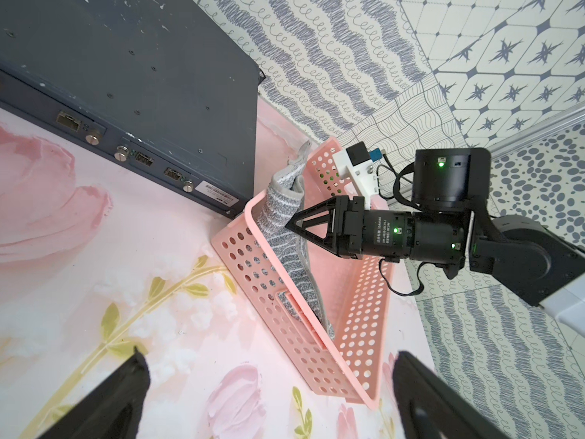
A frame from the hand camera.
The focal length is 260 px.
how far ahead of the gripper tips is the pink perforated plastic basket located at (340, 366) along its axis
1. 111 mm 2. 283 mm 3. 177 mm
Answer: 1
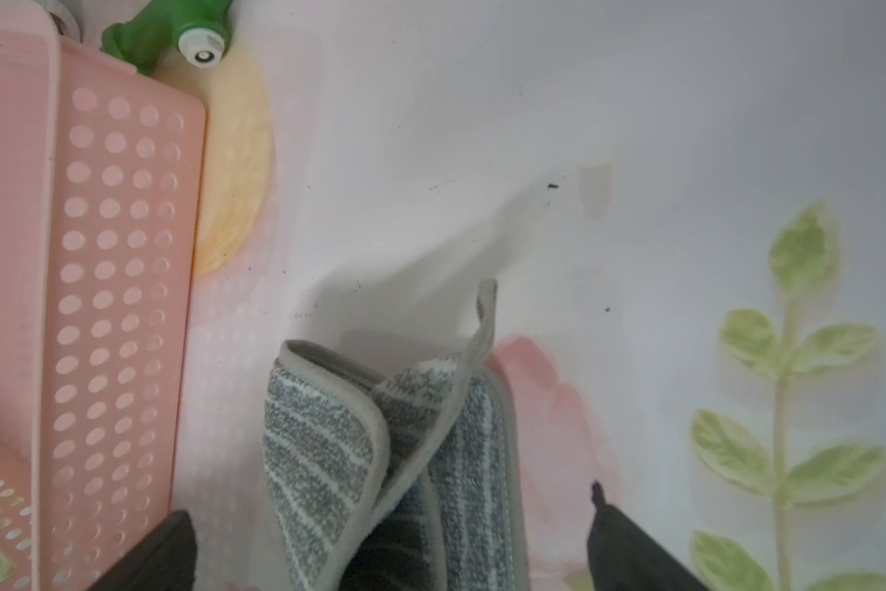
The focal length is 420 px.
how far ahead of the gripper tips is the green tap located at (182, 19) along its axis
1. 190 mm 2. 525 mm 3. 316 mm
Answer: 1
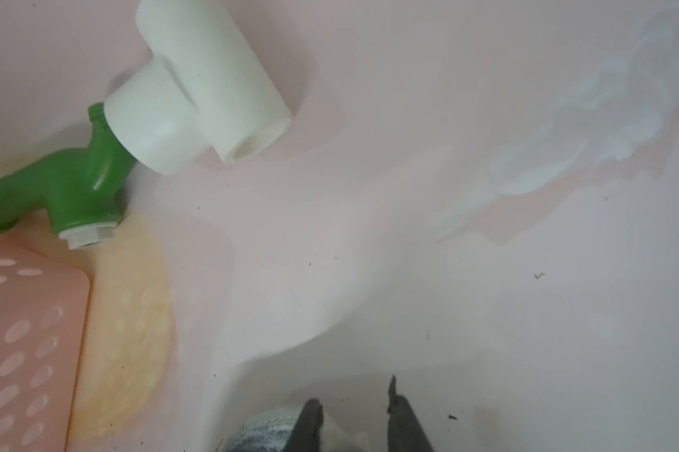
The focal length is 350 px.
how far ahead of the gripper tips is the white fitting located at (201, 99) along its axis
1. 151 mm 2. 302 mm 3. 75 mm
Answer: 3
